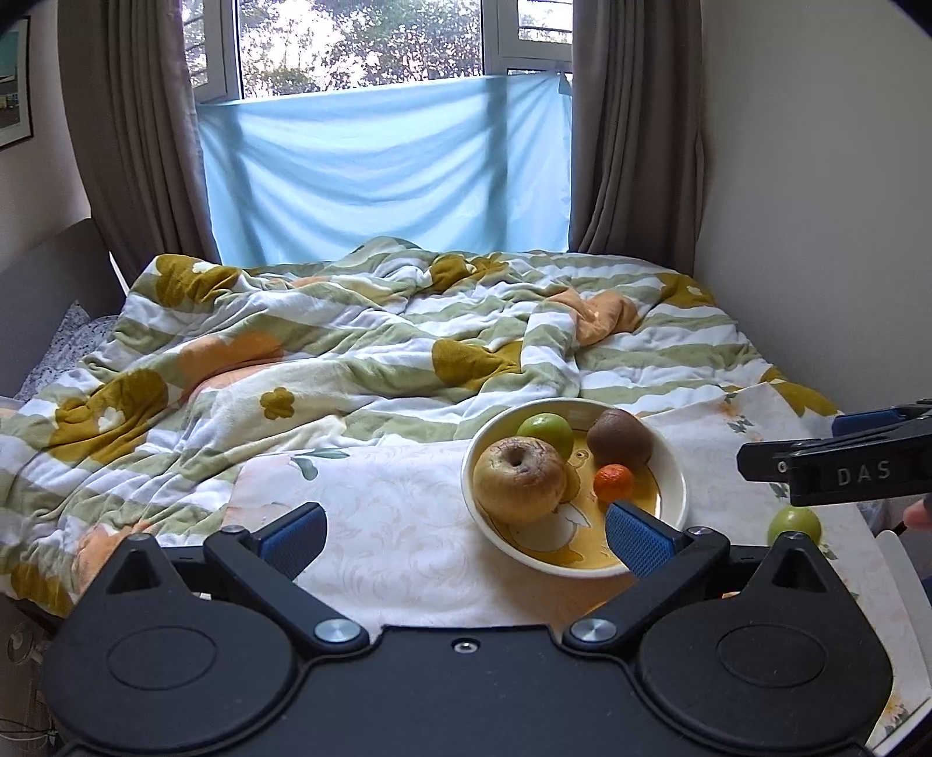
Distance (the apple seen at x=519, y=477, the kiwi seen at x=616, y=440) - 11.4 centimetres
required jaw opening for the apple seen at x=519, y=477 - 7.3 centimetres
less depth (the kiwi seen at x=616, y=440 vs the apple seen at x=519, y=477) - the apple
